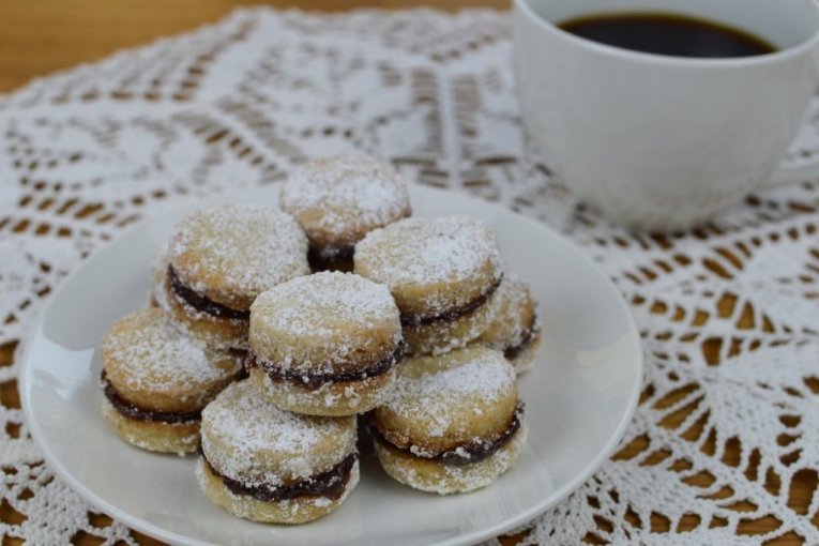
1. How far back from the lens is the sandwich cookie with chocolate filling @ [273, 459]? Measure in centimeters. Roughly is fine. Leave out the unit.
35
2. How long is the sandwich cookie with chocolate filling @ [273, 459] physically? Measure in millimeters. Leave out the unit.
40
